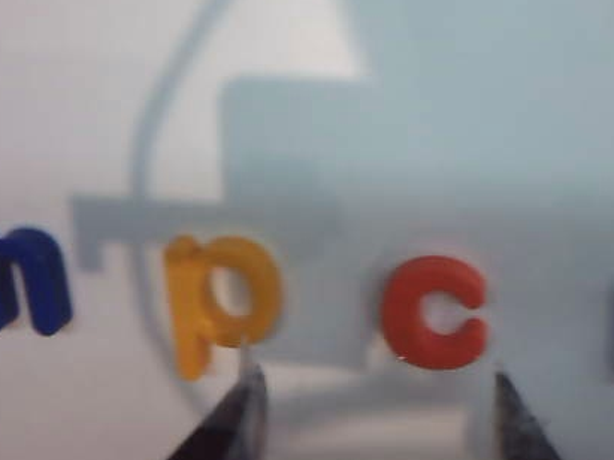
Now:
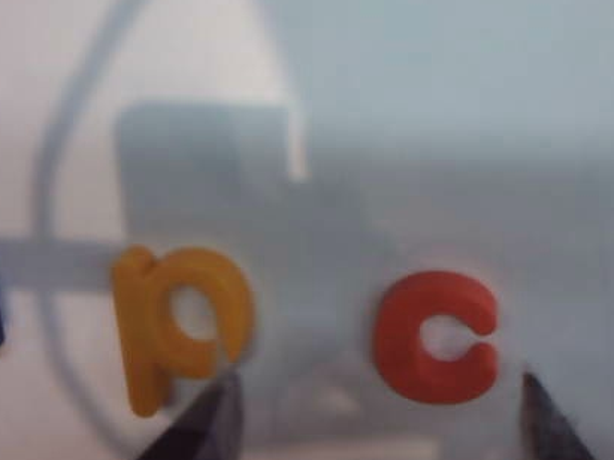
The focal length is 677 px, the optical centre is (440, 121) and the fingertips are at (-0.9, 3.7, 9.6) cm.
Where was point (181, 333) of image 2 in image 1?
[221, 309]
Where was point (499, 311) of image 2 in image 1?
[487, 288]
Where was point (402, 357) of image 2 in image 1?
[405, 329]
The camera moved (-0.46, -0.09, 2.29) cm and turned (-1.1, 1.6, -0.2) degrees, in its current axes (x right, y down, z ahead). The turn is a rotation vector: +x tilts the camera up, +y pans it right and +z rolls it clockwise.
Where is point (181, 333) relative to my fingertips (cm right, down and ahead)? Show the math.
In image 1: (221, 309)
Lens distortion: small
With the camera's turn undone = (221, 309) rotated by (1.1, -1.6, 0.2) degrees = (200, 296)
Shift in y = 296 − 333 = -37 px
Pixels from centre = 296 − 121 = 175 px
Depth = (focal length × move down − pixels from centre × move ahead) ÷ shift = (677 × (-0.09) − 175 × 2.29) ÷ (-37) = (-60.93 − 400.75) ÷ (-37) = -461.68 ÷ (-37) = 12.5 cm
Right of the camera = (x − centre x) × depth ÷ focal length = (181 − 440) × 12.5 ÷ 677 = -4.8 cm
Down from the camera = (y − centre y) × depth ÷ focal length = (333 − 121) × 12.5 ÷ 677 = 3.9 cm
From the fingertips = (right, down, depth) − fingertips = (-4.8, 3.9, 12.5) − (-0.9, 3.7, 9.6) = (-3.9, 0.2, 2.9) cm
Between the fingers? no
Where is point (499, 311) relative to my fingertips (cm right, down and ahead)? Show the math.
In image 1: (487, 288)
Lens distortion: small
With the camera's turn undone = (487, 288) rotated by (1.1, -1.6, 0.2) degrees = (467, 274)
Shift in y = 274 − 311 = -37 px
Pixels from centre = 274 − 121 = 153 px
Depth = (focal length × move down − pixels from centre × move ahead) ÷ shift = (677 × (-0.09) − 153 × 2.29) ÷ (-37) = (-60.93 − 350.37) ÷ (-37) = -411.3 ÷ (-37) = 11.1 cm
Right of the camera = (x − centre x) × depth ÷ focal length = (499 − 440) × 11.1 ÷ 677 = 1.0 cm
Down from the camera = (y − centre y) × depth ÷ focal length = (311 − 121) × 11.1 ÷ 677 = 3.1 cm
From the fingertips = (right, down, depth) − fingertips = (1.0, 3.1, 11.1) − (-0.9, 3.7, 9.6) = (1.9, -0.6, 1.5) cm
Between the fingers? no
